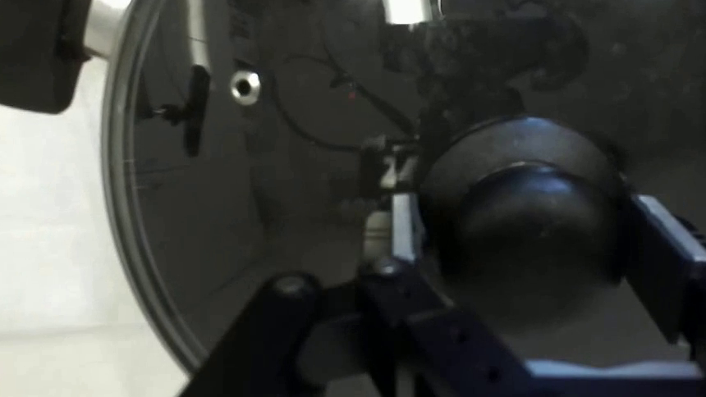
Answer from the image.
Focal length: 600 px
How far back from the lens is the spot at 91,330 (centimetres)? 34.3 cm
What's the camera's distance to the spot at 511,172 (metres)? 0.144 m
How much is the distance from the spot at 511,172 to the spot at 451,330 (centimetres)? 5.8 cm
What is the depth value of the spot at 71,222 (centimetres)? 32.1 cm
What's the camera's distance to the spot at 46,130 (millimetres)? 305 mm
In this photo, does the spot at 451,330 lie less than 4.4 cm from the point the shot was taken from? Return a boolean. False
